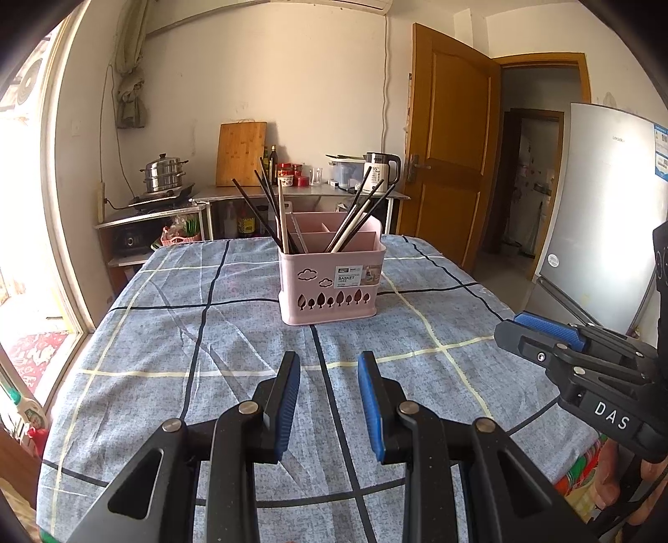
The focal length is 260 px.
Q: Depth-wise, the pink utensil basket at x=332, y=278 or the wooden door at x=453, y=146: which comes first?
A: the pink utensil basket
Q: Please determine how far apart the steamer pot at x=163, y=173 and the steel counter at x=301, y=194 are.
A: 32.4 inches
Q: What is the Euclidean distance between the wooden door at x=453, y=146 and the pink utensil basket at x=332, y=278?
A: 62.4 inches
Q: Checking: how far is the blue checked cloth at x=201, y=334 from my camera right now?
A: 13.0 inches
